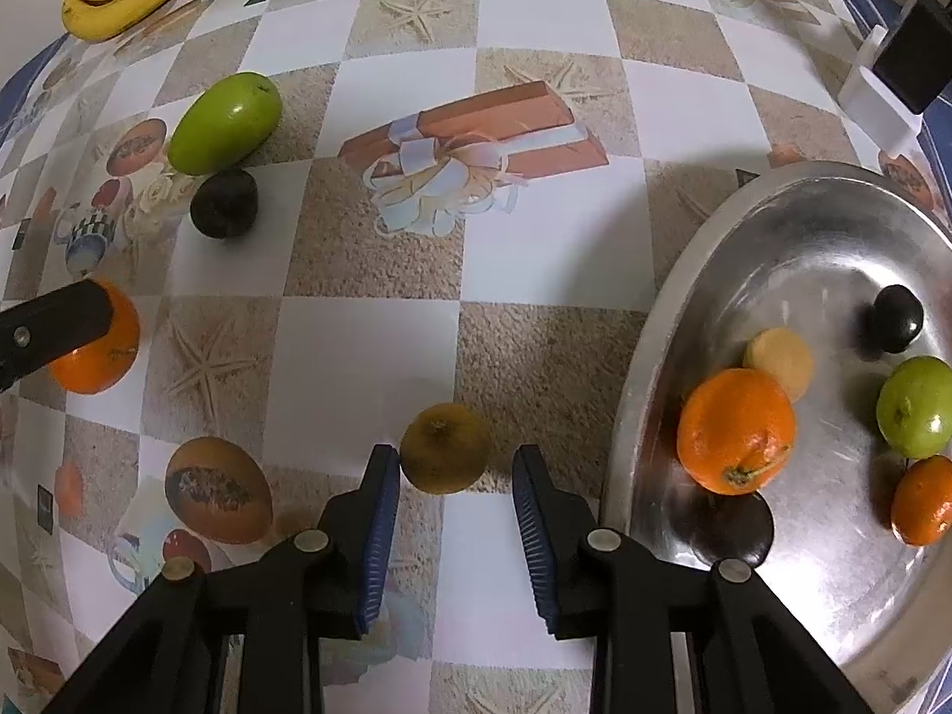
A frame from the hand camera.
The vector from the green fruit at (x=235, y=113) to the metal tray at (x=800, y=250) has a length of 0.23 meters.
